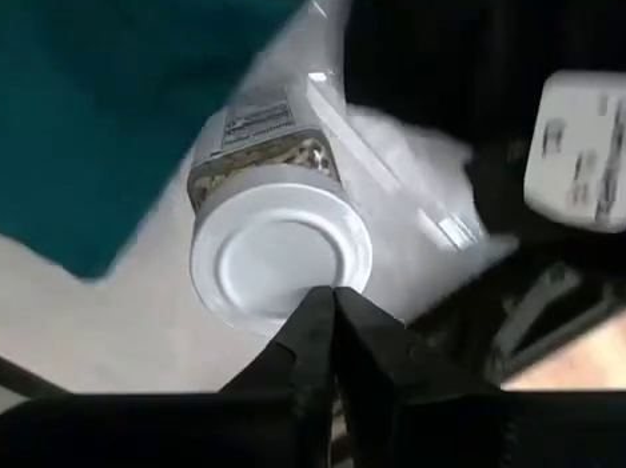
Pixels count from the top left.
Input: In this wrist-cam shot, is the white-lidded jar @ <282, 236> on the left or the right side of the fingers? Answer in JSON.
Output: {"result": "left"}
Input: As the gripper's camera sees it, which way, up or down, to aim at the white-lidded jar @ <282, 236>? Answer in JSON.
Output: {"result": "up"}
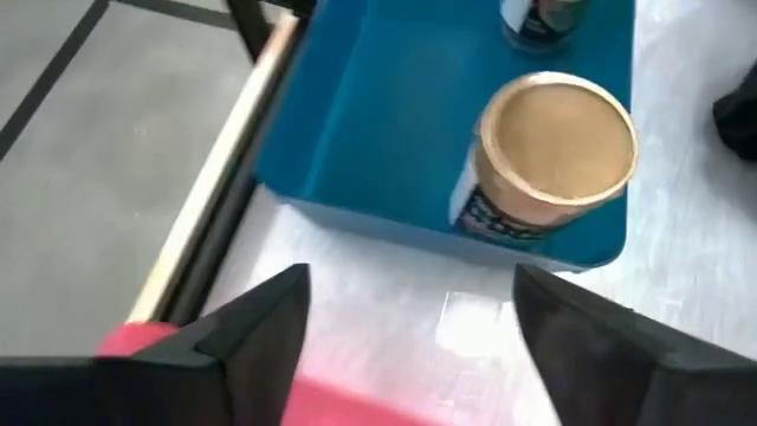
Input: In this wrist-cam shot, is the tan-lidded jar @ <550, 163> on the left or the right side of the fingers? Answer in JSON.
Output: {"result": "right"}
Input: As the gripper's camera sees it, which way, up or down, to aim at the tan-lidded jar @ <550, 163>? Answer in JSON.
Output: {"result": "up"}
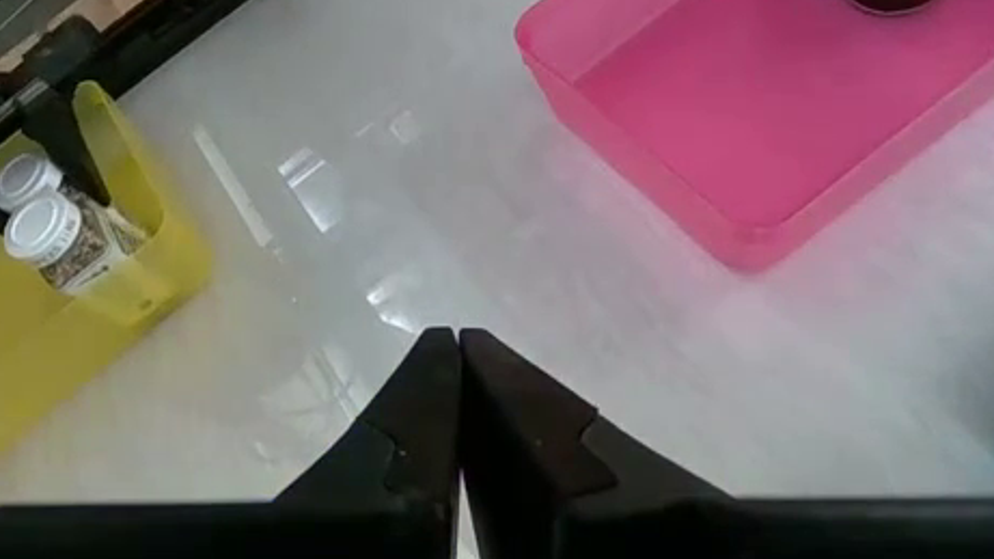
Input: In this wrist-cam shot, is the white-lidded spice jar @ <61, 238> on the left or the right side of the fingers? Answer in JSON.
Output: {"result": "left"}
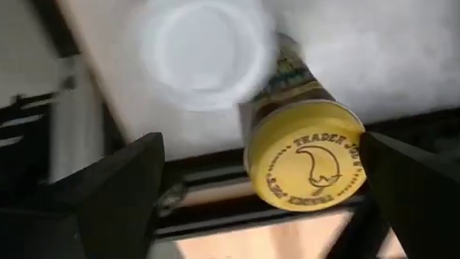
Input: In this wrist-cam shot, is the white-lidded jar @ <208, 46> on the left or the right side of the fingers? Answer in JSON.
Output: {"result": "left"}
